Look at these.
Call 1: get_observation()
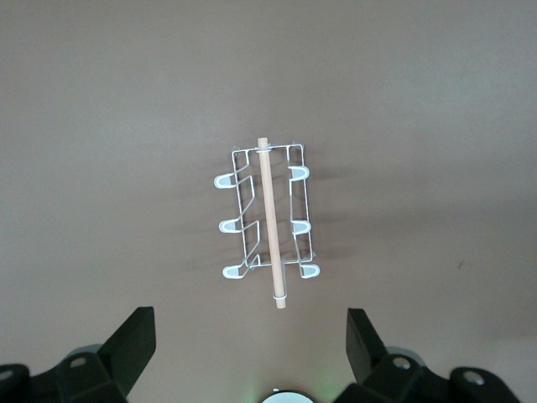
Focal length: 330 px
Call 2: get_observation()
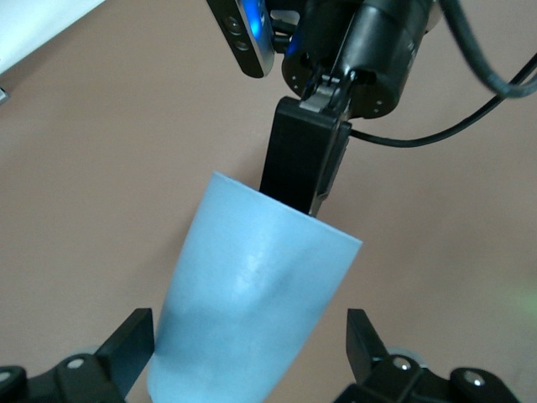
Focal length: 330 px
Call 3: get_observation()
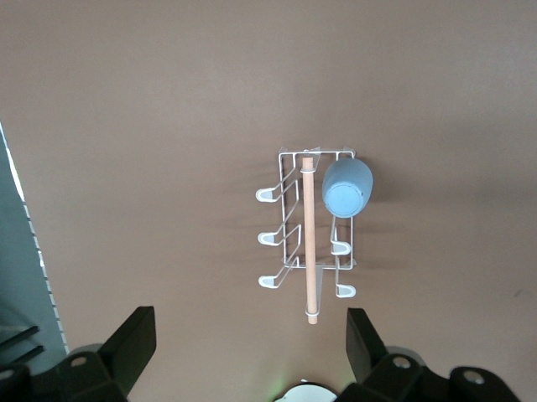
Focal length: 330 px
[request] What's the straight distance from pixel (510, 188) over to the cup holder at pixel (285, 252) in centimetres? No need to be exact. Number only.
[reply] 41
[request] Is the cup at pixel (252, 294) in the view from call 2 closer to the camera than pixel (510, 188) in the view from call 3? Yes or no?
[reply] Yes.
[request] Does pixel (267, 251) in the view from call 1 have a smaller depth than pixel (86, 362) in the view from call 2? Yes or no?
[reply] No.
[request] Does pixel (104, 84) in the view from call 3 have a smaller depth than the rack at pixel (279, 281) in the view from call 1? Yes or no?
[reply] No.
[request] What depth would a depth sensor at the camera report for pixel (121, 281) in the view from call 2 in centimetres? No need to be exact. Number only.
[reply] 48
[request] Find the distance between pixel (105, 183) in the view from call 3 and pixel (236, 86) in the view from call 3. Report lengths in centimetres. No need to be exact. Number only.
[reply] 35
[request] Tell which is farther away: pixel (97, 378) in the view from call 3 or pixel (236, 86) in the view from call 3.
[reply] pixel (236, 86) in the view from call 3
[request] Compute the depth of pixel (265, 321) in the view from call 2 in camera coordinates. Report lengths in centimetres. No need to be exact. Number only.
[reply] 12
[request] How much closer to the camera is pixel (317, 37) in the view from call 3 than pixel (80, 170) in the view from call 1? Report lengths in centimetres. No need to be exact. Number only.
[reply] 9
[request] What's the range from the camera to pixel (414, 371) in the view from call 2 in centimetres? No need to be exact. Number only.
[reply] 10
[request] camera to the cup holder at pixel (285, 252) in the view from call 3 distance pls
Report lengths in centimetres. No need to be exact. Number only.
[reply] 65
